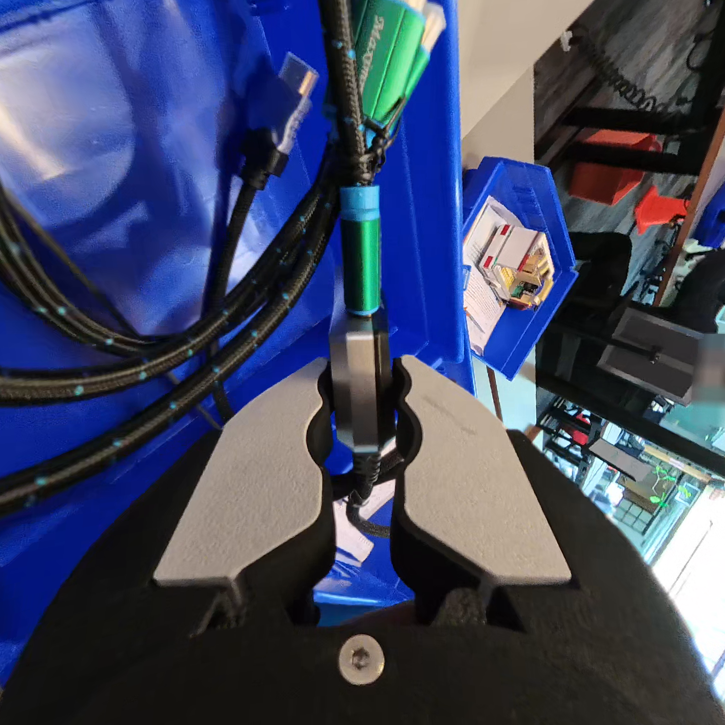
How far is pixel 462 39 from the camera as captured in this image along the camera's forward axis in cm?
28.0

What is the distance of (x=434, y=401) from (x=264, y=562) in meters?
0.058

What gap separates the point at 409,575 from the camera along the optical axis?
0.073 meters

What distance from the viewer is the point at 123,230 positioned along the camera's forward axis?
190mm

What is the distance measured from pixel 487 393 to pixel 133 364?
2.970ft

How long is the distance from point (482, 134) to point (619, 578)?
21.91 inches

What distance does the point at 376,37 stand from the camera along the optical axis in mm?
90

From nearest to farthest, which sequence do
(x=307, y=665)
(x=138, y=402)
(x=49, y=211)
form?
(x=307, y=665), (x=49, y=211), (x=138, y=402)

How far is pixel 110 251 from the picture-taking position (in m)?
0.190

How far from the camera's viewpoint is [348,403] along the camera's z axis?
0.372ft

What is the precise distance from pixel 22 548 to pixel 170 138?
23.3cm

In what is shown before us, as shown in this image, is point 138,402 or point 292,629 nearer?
point 292,629

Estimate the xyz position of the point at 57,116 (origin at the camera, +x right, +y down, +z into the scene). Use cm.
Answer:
(-11.7, -9.3, 16.1)

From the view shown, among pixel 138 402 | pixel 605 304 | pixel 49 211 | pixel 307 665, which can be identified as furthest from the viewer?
pixel 605 304

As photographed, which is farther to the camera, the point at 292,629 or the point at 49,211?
the point at 49,211

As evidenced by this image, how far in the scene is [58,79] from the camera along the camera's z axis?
0.516 ft

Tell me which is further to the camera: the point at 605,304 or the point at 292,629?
the point at 605,304

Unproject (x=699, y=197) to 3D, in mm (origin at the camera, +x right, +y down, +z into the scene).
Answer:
(1275, -610, 1503)

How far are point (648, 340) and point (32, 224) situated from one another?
161.7 cm

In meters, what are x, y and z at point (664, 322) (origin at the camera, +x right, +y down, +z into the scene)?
(1.003, -0.124, 1.294)

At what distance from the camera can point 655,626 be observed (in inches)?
2.10

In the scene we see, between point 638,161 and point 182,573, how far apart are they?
98.86 inches

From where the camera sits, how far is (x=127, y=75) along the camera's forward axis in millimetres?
170
